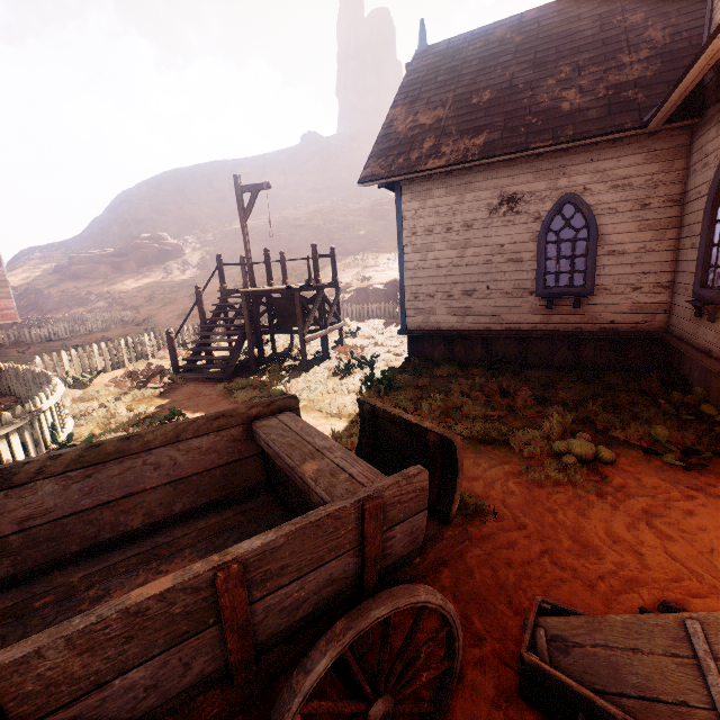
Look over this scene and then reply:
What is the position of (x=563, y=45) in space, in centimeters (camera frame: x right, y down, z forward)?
(530, -820, 939)

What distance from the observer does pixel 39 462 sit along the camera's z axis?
2184mm

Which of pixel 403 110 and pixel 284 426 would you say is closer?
pixel 284 426

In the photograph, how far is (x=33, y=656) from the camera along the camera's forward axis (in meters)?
1.00

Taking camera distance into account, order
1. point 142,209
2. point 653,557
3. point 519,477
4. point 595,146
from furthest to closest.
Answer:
1. point 142,209
2. point 595,146
3. point 519,477
4. point 653,557

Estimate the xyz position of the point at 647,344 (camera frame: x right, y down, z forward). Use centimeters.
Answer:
(641, -34, 802)

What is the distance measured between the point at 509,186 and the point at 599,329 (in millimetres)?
3900

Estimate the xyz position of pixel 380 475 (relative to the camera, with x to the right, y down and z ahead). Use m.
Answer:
(0.11, 0.62, 1.94)

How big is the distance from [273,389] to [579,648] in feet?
22.6

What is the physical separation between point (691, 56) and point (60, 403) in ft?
46.9

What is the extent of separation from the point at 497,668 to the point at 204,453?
8.17 feet

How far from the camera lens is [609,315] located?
8.12 meters

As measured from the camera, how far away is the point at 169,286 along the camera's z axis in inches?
1537

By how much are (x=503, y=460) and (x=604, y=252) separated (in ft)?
19.2

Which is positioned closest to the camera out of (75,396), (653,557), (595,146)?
(653,557)

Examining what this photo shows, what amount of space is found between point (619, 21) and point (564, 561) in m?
12.7

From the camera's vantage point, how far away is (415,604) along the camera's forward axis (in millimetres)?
1729

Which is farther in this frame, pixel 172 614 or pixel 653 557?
pixel 653 557

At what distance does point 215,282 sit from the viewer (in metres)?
39.3

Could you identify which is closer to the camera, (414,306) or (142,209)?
(414,306)

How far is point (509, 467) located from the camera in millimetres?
4691

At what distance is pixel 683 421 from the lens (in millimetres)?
5488

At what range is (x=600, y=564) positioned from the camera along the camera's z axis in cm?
312
